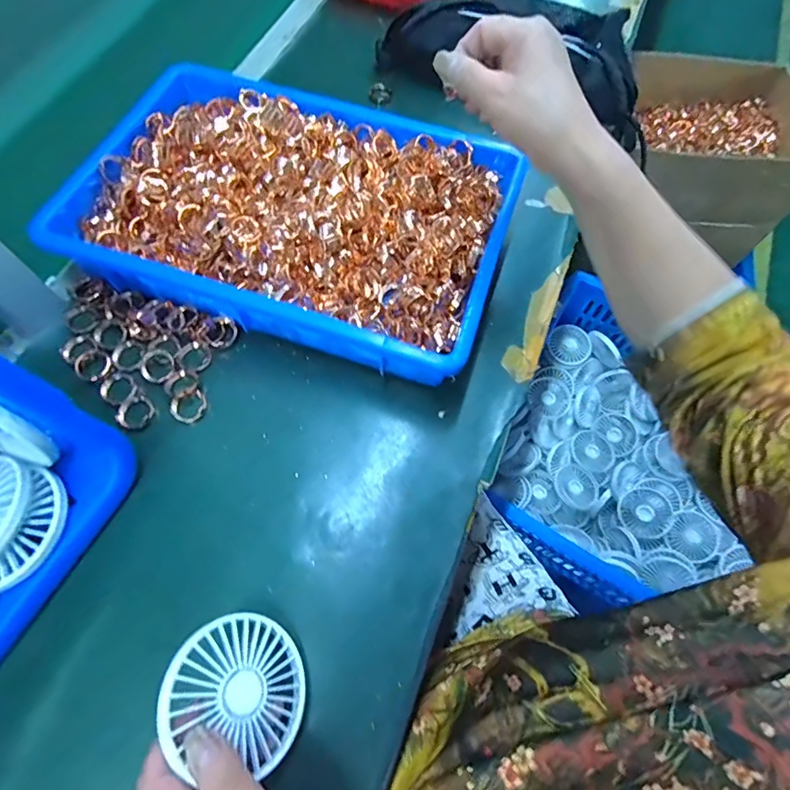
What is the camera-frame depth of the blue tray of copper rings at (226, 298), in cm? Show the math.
Edges: (46, 202), (477, 335)
Actual span parallel to the image plane ≈ 41.4 cm
Span in pixels = √((477 - 46)² + (335 - 202)²) = 451 px
Focal length ≈ 460 px
Distance = focal length × actual span / span in pixels = 460 × 41.4 / 451 = 42.2 cm
